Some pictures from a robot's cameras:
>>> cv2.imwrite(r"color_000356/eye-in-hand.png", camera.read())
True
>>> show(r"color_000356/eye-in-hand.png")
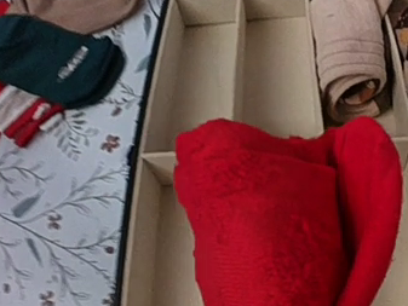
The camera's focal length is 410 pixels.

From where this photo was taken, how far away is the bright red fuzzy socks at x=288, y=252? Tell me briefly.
Looks like 7.2 centimeters.
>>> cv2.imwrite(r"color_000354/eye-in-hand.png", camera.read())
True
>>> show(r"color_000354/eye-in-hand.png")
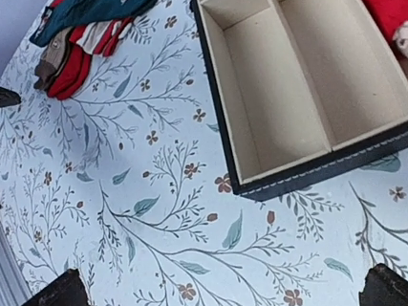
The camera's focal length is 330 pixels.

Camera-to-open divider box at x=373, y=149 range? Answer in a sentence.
That's 17.5 centimeters.
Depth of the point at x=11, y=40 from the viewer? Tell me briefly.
61.2 centimeters.
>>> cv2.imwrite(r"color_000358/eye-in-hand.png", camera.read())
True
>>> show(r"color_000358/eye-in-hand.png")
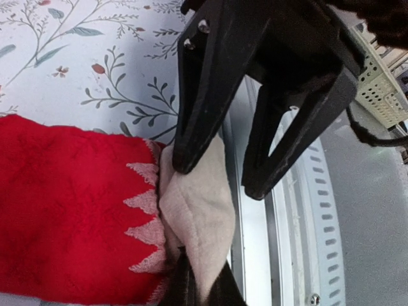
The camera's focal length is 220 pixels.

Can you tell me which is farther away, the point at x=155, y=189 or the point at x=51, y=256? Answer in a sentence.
The point at x=155, y=189 is farther.
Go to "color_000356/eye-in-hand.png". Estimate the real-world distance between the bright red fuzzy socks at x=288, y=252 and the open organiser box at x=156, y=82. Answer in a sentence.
I get 24.1 centimeters.
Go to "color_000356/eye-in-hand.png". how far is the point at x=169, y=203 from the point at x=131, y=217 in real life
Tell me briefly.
Just about 5.0 centimeters.
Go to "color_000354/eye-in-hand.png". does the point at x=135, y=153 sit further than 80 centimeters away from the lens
no
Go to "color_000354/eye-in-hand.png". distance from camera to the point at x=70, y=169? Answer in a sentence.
The camera is 36.9 centimeters from the point at x=70, y=169.
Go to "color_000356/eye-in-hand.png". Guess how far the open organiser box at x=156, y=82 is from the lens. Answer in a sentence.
It's about 29.8 centimeters away.
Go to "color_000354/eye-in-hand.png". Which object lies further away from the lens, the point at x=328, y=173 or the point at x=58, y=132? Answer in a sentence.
The point at x=58, y=132, it's more distant.
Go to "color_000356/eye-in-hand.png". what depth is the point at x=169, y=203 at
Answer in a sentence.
It's about 29.4 centimeters away.
